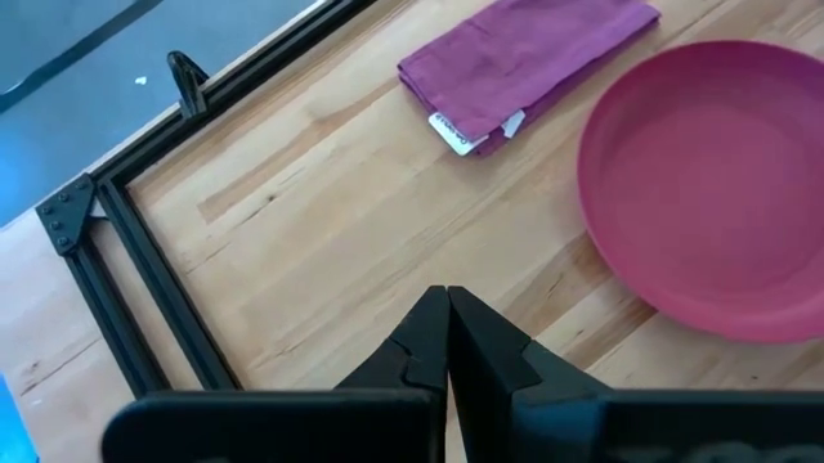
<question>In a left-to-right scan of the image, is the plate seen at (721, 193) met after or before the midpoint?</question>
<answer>after</answer>
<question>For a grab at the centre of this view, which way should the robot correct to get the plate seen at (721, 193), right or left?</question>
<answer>right</answer>
